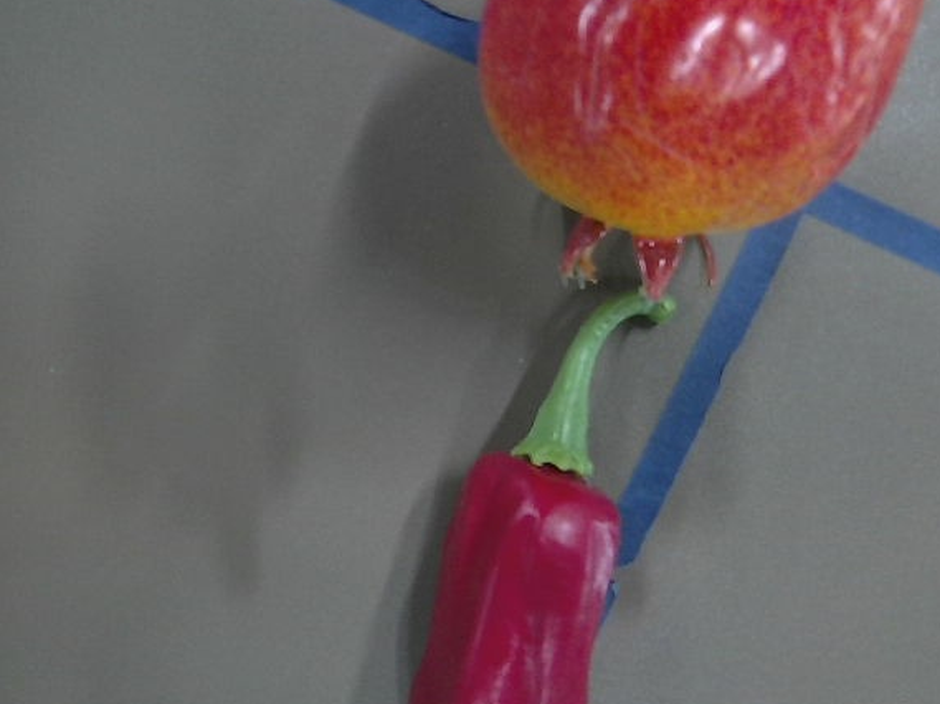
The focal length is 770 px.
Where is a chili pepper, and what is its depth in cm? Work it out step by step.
Location: (532, 536)
Edge pixels: (458, 504), (618, 535)
Span in the image = √((618 − 458)² + (535 − 504)²) = 163 px
Actual span ≈ 3.5 cm
Distance = focal length × actual span / span in the image = 770 × 3.5 / 163 = 16.5 cm
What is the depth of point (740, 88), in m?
0.119
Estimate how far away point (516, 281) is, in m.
0.189
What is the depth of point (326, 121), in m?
0.191
